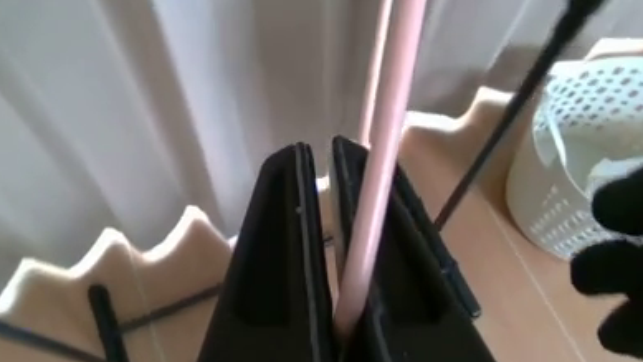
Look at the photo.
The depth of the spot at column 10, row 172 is 829 millimetres.
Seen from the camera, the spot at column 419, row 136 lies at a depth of 1417 millimetres.
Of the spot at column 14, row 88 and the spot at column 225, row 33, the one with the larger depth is the spot at column 225, row 33.
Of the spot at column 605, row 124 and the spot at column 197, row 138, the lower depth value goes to the spot at column 197, row 138.
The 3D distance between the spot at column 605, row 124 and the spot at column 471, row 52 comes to 411 millimetres.
